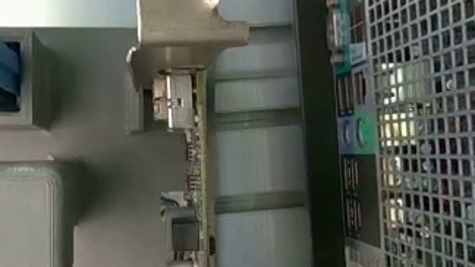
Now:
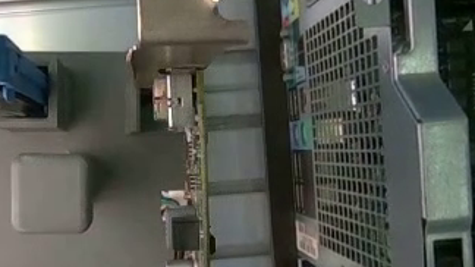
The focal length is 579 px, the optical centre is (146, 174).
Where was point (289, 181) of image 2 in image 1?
[337, 194]
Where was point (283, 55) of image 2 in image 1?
[331, 29]
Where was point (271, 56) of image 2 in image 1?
[315, 31]
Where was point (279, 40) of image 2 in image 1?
[325, 10]
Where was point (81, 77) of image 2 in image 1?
[67, 60]
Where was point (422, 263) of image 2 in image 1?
out of view
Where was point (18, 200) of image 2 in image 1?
out of view
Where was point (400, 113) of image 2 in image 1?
out of view
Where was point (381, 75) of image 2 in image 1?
out of view
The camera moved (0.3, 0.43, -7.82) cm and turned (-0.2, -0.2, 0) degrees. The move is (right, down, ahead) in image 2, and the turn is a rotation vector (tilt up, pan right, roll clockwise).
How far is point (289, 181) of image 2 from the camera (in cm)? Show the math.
Match in image 1: (337, 194)
Lens distortion: small
Without the rotation = (337, 194) rotated by (0.2, 0.2, 0) degrees = (339, 192)
Disparity in x = 339 - 289 = 50 px
Pixels from centre = 339 - 146 = 193 px
Depth = (focal length * move right - pixels from centre * move ahead) / disparity = (579 * 0.3 - 193 * (-7.82)) / 50 = (173.7 - (-1509.26)) / 50 = 1682.96 / 50 = 33.7 cm
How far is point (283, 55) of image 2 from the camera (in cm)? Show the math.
Match in image 1: (331, 29)
Lens distortion: small
Without the rotation = (331, 29) rotated by (0.2, 0.2, 0) degrees = (333, 27)
Disparity in x = 333 - 283 = 50 px
Pixels from centre = 333 - 146 = 187 px
Depth = (focal length * move right - pixels from centre * move ahead) / disparity = (579 * 0.3 - 187 * (-7.82)) / 50 = (173.7 - (-1462.34)) / 50 = 1636.04 / 50 = 32.7 cm
